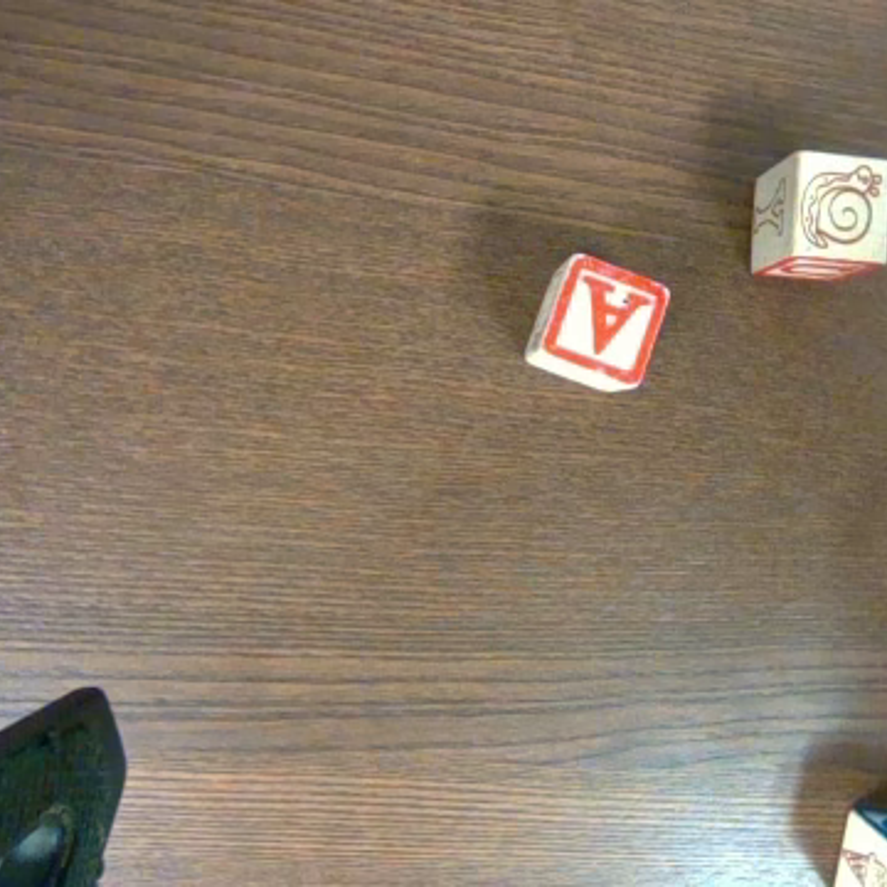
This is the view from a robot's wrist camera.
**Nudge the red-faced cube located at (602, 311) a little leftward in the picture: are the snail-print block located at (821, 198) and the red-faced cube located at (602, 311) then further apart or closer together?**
Further apart.

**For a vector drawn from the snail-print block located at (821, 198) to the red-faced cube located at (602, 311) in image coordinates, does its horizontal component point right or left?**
Left.

